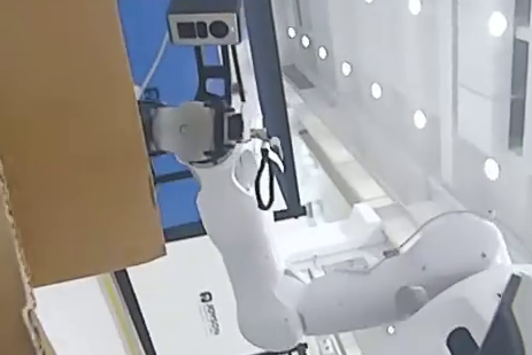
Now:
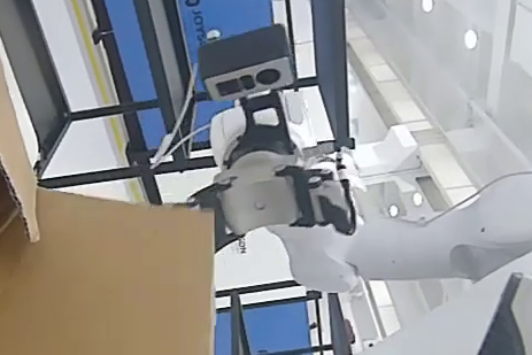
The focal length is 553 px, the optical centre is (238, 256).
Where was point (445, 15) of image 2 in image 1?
[393, 100]
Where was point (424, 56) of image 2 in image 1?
[379, 137]
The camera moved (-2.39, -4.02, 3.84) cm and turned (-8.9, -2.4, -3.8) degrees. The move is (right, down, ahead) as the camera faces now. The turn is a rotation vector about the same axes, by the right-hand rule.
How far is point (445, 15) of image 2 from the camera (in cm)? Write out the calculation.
Same point in image 1: (393, 100)
Lens distortion: small
Without the rotation = (393, 100) rotated by (8.9, 2.4, 3.8) degrees = (442, 12)
Disparity in x = 442 - 445 = -3 px, too small to triangulate
Estimated depth: about 544.0 cm
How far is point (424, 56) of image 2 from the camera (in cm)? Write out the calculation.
Same point in image 1: (379, 137)
Lens distortion: small
Without the rotation = (379, 137) rotated by (8.9, 2.4, 3.8) degrees = (422, 52)
Disparity in y = 52 - 56 = -4 px, too small to triangulate
Estimated depth: about 573.3 cm
